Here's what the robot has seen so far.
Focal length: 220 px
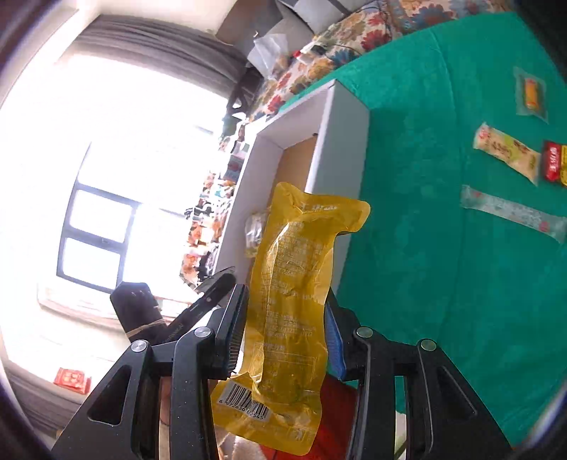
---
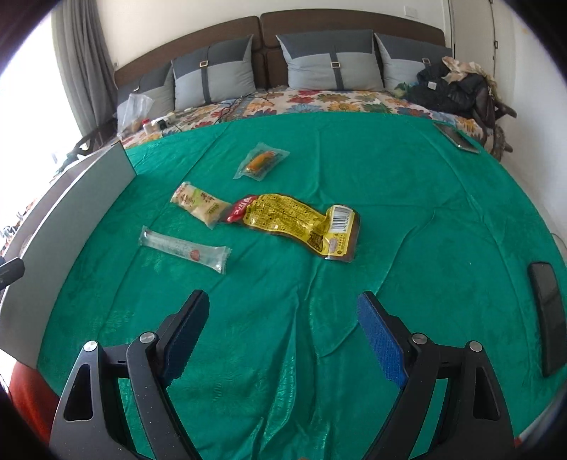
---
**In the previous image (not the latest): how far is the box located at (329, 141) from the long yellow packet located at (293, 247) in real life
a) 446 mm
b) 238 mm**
b)

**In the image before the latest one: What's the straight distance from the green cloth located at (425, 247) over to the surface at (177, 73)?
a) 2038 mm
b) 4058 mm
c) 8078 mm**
a)

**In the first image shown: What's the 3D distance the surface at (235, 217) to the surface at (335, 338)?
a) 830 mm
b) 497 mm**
b)

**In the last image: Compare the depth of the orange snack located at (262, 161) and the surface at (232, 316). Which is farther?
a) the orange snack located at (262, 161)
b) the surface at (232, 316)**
a)

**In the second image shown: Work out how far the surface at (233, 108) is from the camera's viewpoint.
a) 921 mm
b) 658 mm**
a)

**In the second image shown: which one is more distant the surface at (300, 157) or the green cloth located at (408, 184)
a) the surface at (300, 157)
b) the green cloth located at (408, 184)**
a)

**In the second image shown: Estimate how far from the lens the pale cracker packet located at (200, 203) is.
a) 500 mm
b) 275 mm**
b)

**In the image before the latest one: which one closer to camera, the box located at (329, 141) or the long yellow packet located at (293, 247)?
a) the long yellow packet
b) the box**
a)

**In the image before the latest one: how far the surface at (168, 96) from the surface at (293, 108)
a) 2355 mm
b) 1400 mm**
a)

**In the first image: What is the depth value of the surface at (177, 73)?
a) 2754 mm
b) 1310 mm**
b)

